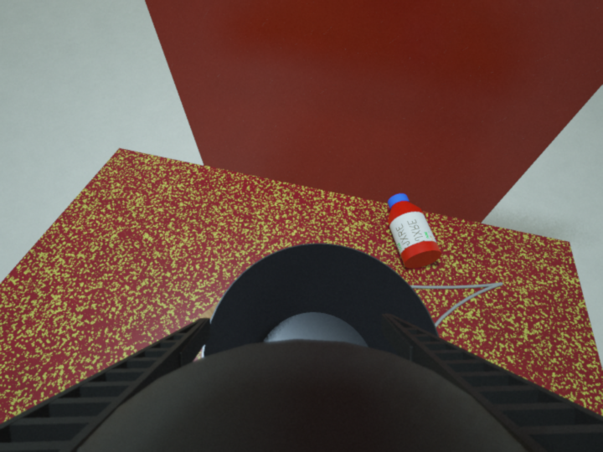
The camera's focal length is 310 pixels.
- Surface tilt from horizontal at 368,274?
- About 87°.
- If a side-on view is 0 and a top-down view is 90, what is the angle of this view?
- About 56°.
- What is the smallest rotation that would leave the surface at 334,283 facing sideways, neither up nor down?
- About 8°.
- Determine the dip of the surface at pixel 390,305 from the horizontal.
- About 85°.
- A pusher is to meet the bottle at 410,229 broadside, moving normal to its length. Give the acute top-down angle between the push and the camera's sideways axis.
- About 10°.
